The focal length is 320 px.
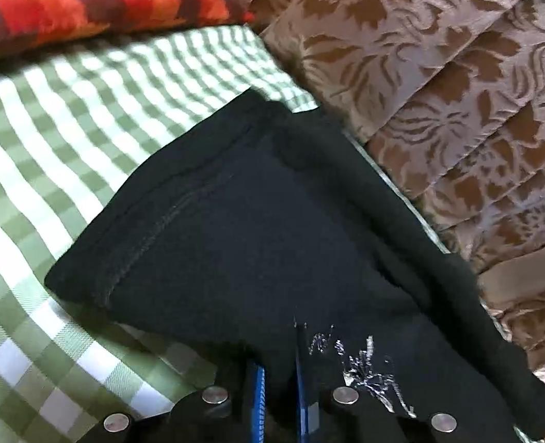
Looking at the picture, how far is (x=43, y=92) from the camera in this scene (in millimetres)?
161

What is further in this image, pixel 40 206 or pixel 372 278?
pixel 372 278

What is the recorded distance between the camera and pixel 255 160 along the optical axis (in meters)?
0.236

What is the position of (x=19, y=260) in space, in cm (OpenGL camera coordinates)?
(-11.1, -1.3, -10.7)

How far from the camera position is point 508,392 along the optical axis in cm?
26.0

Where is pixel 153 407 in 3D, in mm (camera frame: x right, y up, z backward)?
(-52, -78, -112)

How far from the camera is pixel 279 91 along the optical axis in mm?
370

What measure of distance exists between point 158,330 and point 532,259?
0.536 metres

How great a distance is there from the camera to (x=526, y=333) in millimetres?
473

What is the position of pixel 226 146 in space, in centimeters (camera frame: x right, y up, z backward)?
(-3.4, 5.6, -23.0)

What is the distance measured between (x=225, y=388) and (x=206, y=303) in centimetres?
6.1

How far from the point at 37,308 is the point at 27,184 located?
67 mm

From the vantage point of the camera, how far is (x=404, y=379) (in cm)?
18.8

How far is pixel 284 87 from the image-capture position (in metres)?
0.382

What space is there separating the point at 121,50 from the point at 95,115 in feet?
0.307

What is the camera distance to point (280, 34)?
0.398 m

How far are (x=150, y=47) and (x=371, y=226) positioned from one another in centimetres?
26.5

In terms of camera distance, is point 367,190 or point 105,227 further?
point 367,190

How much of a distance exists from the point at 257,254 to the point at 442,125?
0.330 m

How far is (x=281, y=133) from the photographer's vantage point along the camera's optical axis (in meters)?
0.259

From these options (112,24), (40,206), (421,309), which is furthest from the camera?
(421,309)

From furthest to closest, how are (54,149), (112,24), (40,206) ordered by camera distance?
(112,24) → (54,149) → (40,206)

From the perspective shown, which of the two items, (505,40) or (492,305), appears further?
(492,305)
